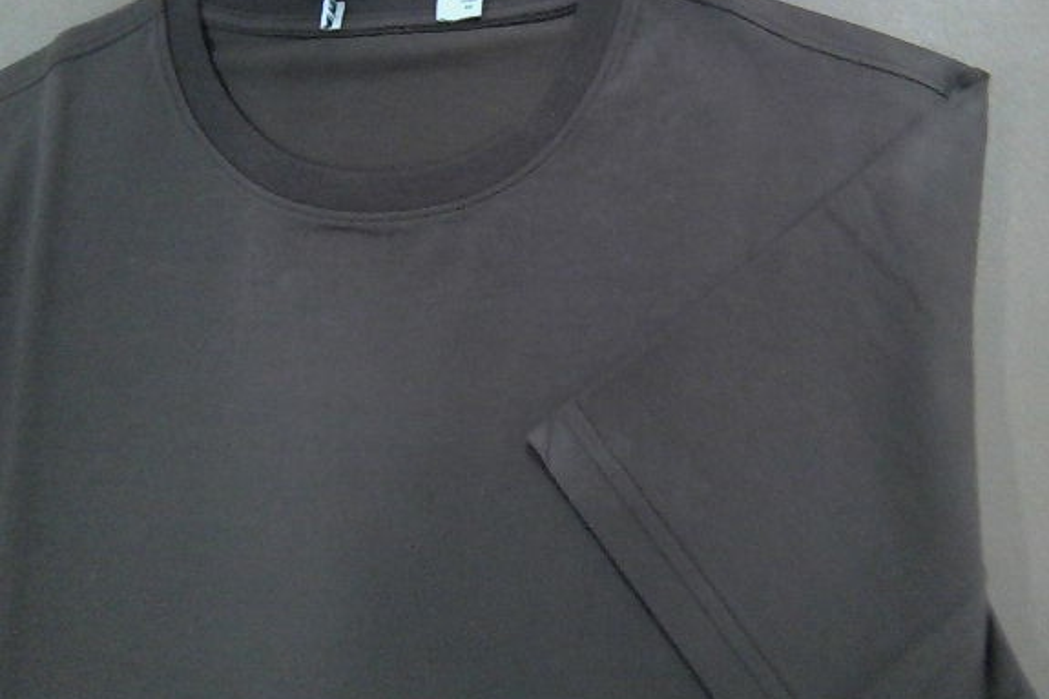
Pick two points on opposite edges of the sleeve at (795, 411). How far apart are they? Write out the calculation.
Physical size ≈ 15.5 cm
Edges: (527, 435), (970, 396)
Size in the image = √((970 - 527)² + (435 - 396)²) = 445 px
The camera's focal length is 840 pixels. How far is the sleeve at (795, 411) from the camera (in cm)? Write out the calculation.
Distance from the camera = focal length · physical size / size in the image = 840 · 15.5 / 445 = 29.3 cm
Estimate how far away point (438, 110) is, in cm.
33.8
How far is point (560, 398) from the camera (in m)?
0.309
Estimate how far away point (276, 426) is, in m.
0.324
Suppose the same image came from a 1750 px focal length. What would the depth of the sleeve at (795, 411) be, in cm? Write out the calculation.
Distance from the camera = focal length · physical size / size in the image = 1750 · 15.5 / 445 = 61.0 cm
